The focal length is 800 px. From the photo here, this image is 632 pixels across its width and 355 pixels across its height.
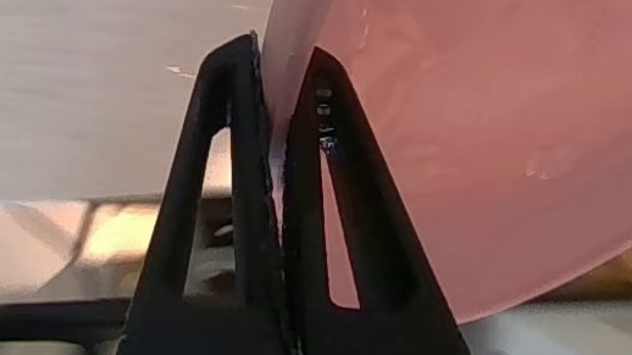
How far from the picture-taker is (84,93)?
260 mm

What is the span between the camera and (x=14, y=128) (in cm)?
25.4

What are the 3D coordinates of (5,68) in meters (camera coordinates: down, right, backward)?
(-0.035, -0.099, -0.241)

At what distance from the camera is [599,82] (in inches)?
8.29

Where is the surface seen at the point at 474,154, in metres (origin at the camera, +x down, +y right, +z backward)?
(-0.006, 0.037, -0.200)

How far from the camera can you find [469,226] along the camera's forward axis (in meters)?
0.202

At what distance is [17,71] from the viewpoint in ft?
0.799

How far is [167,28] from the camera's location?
26.1cm

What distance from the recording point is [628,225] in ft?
0.740

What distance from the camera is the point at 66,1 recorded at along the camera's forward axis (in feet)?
0.783

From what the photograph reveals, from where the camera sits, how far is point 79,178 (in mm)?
277

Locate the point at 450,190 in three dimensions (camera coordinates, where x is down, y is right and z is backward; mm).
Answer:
(2, 31, -197)
